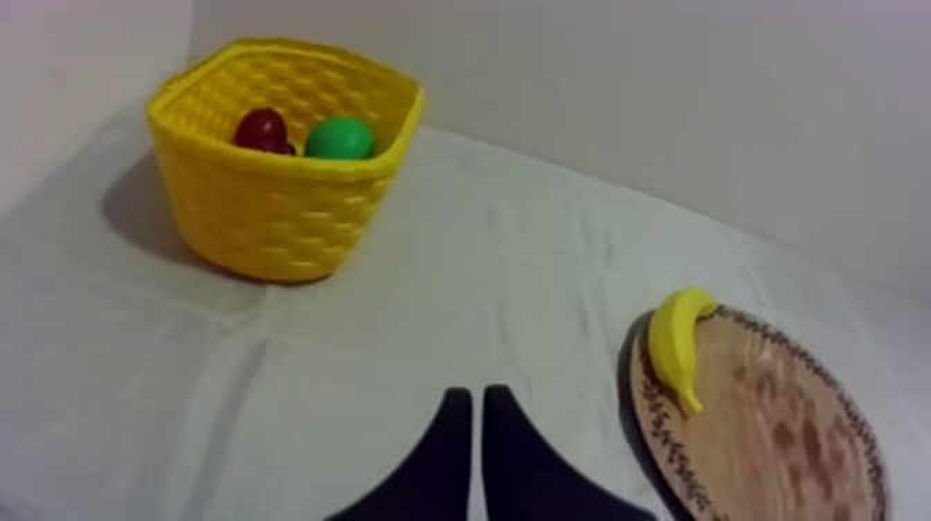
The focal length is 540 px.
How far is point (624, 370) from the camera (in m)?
0.389
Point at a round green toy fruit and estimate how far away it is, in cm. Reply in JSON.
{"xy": [341, 137], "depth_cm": 39.6}
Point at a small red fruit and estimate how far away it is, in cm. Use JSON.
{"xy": [262, 129], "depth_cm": 40.8}
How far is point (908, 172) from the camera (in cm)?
57.8
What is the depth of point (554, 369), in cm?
37.4
